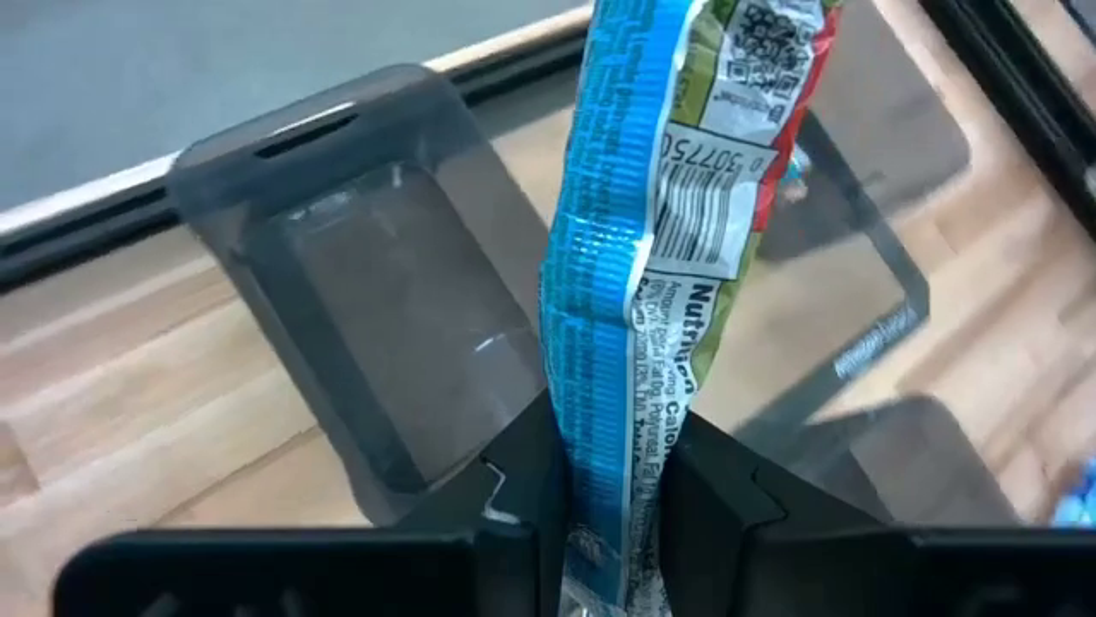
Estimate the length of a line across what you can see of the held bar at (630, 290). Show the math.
Real size ≈ 2.6 cm
Edges: (539, 270), (728, 313)
Size in the image = √((728 − 539)² + (313 − 270)²) = 194 px
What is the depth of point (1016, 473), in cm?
40.7
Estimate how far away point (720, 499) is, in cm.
6.3
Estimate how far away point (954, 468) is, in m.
0.328
